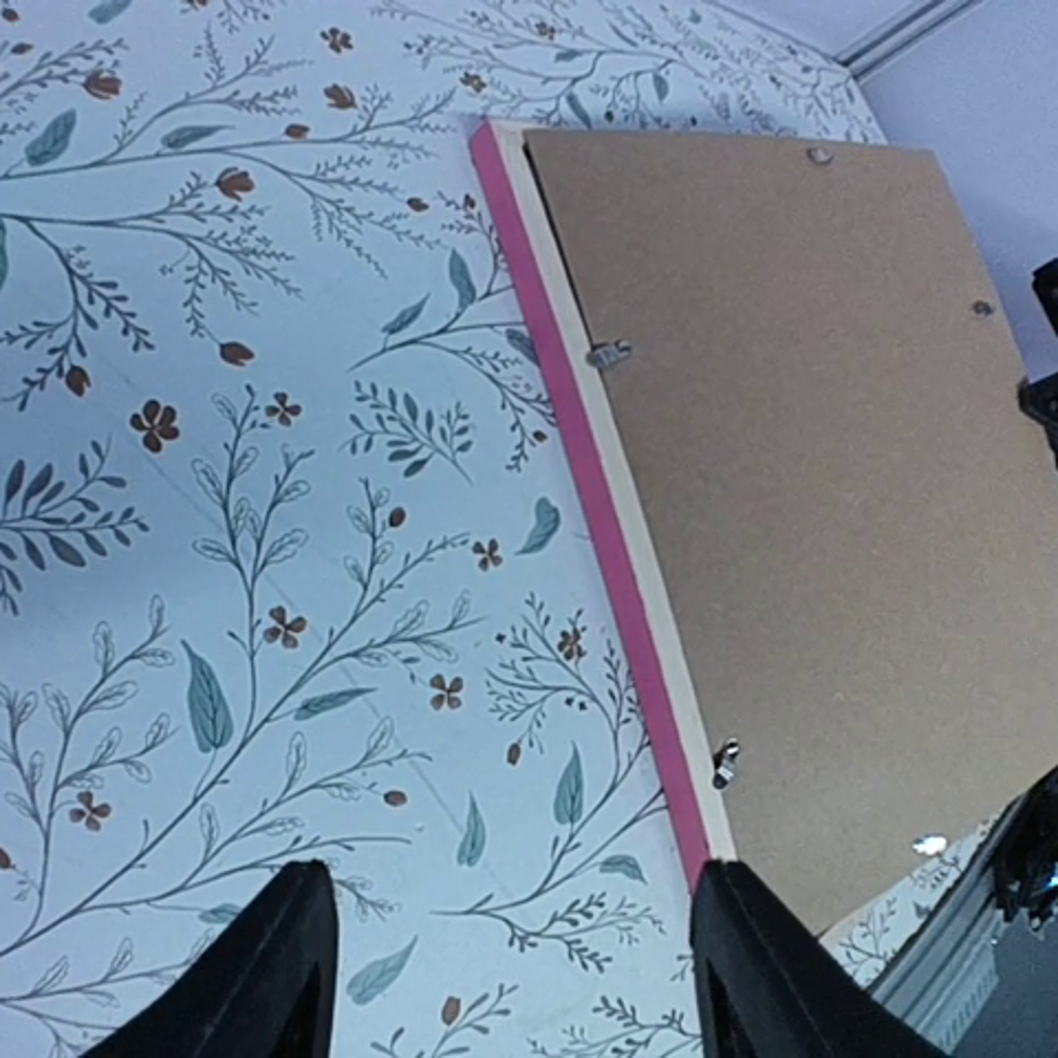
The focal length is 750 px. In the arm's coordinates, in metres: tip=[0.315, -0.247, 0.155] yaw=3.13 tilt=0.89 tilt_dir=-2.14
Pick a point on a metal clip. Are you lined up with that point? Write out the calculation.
Metal clip: at (724, 761)
Where the gripper would land if lowered straight down: (254, 792)
Gap right in the image ≈ 0.188 m
Gap up in the image ≈ 0.006 m
Image right, in the arm's axes = (cos(yaw), sin(yaw)) = (cos(3.13), sin(3.13)) = (-1.000, 0.012)
Image up, in the arm's axes = (-sin(yaw), cos(yaw)) = (-0.012, -1.000)
Move = gap right * image right + gap up * image up = 0.188 * (-1.000, 0.012) + 0.006 * (-0.012, -1.000) = (-0.188, -0.004) m
New position = tip + move = (0.315, -0.247) + (-0.188, -0.004) = (0.127, -0.251) m
Length of the move = sqrt((-0.188)^2 + (-0.004)^2) = 0.188 m
Lined up (within 0.02 m)? 0.188 >= 0.02, so no
